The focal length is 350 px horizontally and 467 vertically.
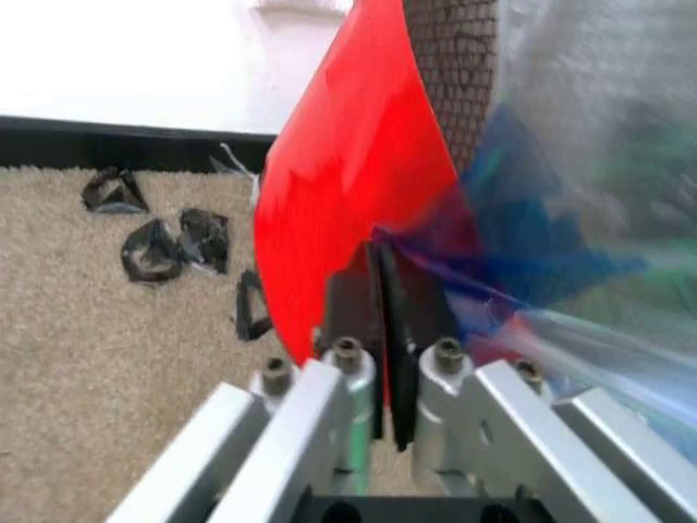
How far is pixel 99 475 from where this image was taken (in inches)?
11.93

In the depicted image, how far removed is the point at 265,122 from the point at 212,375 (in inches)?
9.46

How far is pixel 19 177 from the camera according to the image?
0.38 m

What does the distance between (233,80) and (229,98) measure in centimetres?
2.0

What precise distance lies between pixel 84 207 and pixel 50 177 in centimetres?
4.5

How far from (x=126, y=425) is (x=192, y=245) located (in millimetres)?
160

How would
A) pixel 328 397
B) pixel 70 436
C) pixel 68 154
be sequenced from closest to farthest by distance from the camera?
1. pixel 328 397
2. pixel 70 436
3. pixel 68 154

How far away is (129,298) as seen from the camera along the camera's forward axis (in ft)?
1.22

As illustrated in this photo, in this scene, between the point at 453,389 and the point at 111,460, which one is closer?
the point at 453,389

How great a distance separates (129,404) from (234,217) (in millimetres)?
201

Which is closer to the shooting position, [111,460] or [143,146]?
[111,460]

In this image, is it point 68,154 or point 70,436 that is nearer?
point 70,436

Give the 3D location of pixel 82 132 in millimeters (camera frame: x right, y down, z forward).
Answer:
(-288, -110, 381)

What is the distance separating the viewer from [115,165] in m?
0.42

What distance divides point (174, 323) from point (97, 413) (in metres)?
0.09

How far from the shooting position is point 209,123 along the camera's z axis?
16.87 inches

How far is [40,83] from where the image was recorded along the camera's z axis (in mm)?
339

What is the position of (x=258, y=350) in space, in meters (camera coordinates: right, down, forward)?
(-0.099, 0.071, 0.399)

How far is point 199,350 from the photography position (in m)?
0.38

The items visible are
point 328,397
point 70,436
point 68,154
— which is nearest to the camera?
point 328,397

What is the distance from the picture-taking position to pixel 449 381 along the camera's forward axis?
8.4cm

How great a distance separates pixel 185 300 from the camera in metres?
0.39

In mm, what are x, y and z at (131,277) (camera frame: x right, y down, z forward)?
(-232, 9, 379)
